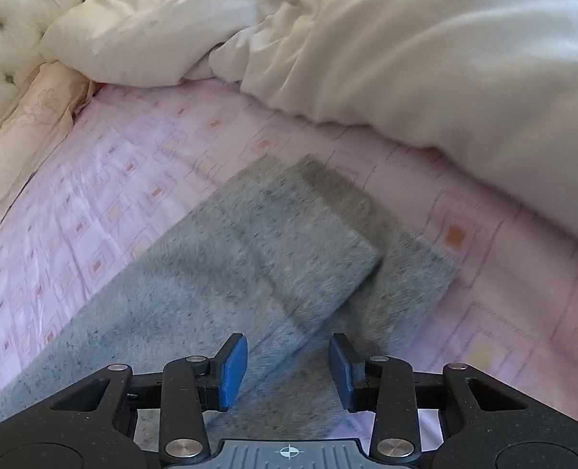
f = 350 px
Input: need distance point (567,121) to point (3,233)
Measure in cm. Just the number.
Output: 61.2
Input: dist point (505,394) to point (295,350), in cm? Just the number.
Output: 8.4
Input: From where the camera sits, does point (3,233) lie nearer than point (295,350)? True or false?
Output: false
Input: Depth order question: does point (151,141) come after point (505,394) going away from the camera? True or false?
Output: true
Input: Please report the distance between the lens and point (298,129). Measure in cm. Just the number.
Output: 24.8
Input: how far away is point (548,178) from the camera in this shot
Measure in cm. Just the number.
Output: 11.7
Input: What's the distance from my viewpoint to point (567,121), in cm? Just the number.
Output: 10.3
